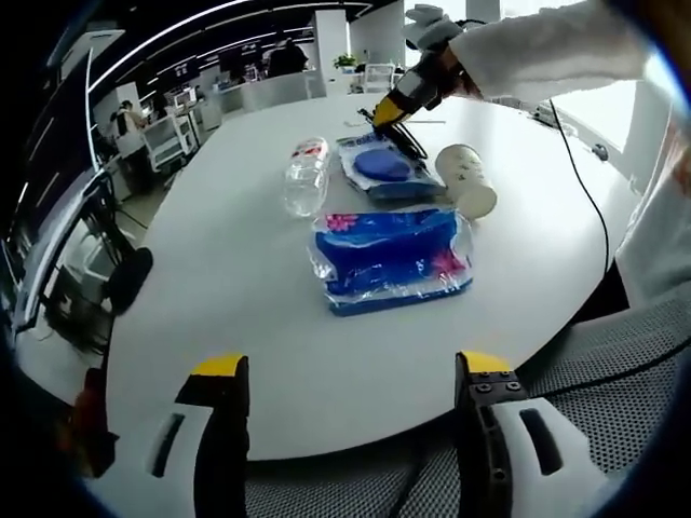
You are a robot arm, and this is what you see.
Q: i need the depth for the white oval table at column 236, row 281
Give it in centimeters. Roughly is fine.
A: 20
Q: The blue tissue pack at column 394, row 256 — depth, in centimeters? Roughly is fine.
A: 19
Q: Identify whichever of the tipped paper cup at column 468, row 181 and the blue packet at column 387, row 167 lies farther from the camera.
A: blue packet
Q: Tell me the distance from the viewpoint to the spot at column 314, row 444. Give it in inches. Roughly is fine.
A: 4
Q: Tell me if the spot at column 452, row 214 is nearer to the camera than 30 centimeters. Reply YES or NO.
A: YES.
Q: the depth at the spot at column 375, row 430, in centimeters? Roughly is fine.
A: 12
